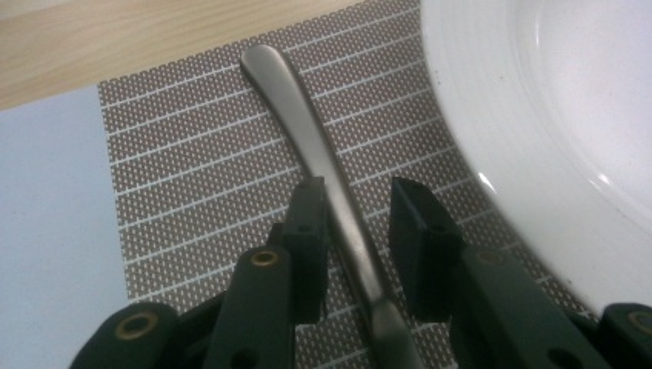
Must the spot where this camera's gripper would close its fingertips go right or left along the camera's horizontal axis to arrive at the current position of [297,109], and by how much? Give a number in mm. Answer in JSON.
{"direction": "left", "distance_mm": 20}

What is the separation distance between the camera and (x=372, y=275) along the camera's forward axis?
0.309 ft

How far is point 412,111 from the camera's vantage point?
124 mm

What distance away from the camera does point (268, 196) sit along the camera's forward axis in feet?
0.384

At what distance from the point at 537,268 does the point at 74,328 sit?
148mm

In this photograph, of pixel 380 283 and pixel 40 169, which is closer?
pixel 380 283

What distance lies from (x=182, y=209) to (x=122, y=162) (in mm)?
31

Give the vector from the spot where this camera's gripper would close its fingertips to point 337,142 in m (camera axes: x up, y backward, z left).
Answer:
(0.023, -0.009, 0.005)

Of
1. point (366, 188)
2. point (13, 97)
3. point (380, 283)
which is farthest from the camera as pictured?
point (13, 97)

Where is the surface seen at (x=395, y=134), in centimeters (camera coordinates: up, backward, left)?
(1.8, -12.2, -2.5)

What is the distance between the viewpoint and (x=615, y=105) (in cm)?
11.4

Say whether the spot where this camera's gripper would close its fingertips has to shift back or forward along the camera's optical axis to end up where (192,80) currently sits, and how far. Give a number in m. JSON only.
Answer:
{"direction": "forward", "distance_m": 0.019}

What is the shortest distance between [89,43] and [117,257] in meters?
0.125

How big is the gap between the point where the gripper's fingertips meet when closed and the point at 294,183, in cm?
2.3

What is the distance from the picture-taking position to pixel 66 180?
4.83 inches

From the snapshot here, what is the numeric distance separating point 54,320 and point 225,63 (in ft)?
0.355

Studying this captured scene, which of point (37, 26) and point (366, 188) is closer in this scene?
point (366, 188)

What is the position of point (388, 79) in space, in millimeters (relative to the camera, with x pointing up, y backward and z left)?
(41, -129, -24)

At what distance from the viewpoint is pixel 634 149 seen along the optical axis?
10.9 cm

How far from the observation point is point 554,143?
0.091 meters

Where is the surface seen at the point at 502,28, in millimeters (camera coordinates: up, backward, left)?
(47, -100, -53)

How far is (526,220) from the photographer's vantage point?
7.7cm

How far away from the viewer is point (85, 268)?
11.2 cm

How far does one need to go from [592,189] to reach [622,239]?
1.3 cm

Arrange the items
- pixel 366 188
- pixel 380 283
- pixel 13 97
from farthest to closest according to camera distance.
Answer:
pixel 13 97 → pixel 366 188 → pixel 380 283

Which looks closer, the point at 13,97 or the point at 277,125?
the point at 277,125

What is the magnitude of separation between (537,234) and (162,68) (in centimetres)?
14.3
